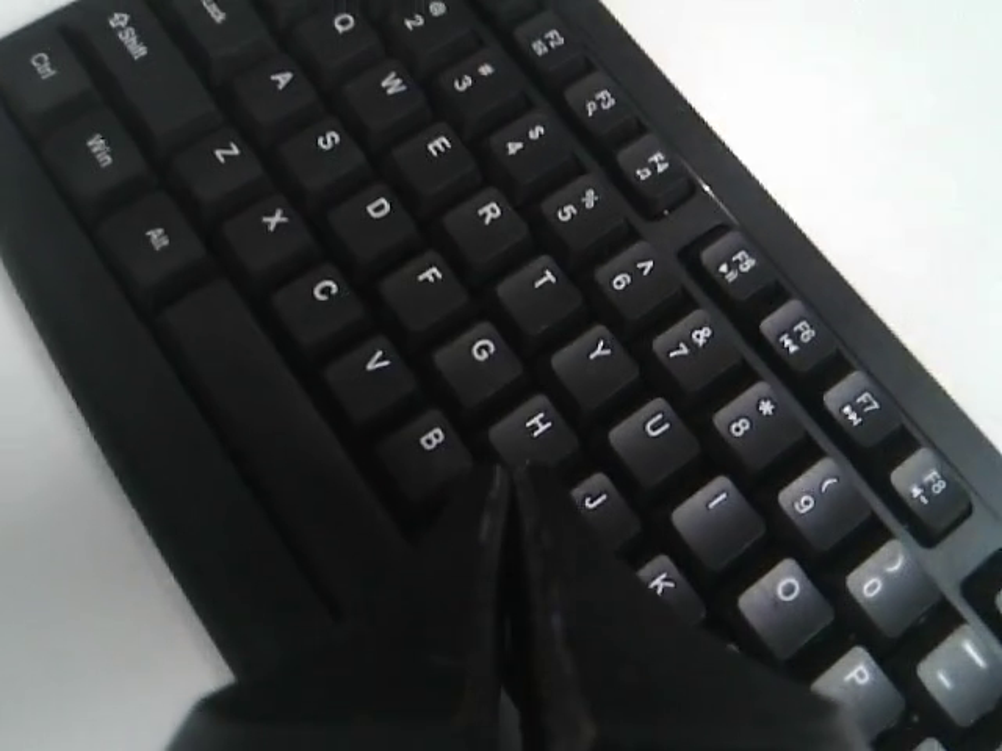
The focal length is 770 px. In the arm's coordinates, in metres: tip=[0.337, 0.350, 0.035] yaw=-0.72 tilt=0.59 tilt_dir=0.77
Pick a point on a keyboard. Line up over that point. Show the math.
Keyboard: at (338, 254)
Spot straight below the gripper: (497, 555)
Error right in the image ≈ -0.034 m
Error up in the image ≈ 0.060 m
Image right, in the arm's axes = (cos(yaw), sin(yaw)) = (cos(-0.72), sin(-0.72)) = (0.752, -0.659)
Image up, in the arm's axes = (-sin(yaw), cos(yaw)) = (0.659, 0.752)
Move = error right × image right + error up × image up = -0.034 × (0.752, -0.659) + 0.060 × (0.659, 0.752) = (0.014, 0.068) m
Target = tip + move = (0.337, 0.350) + (0.014, 0.068) = (0.351, 0.418) m
Distance to move = √(0.014² + 0.068²) = 0.069 m
Already lined up (within 0.02 m)? 0.069 ≥ 0.02, so no
